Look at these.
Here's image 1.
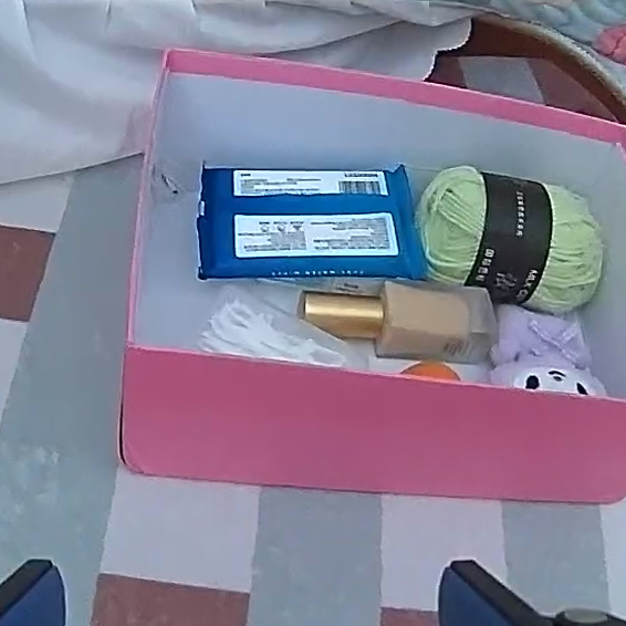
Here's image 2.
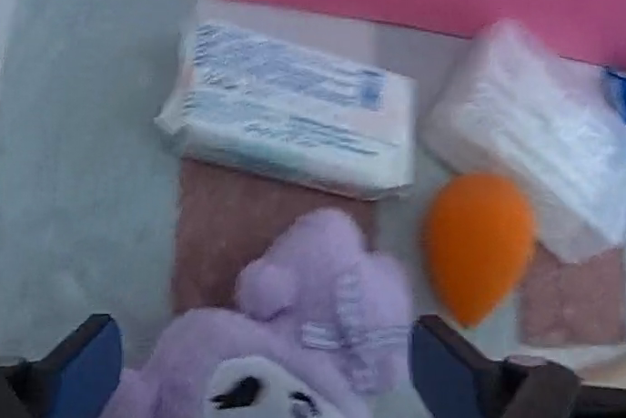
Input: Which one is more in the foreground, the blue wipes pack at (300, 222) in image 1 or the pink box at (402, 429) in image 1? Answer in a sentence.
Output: The pink box is closest.
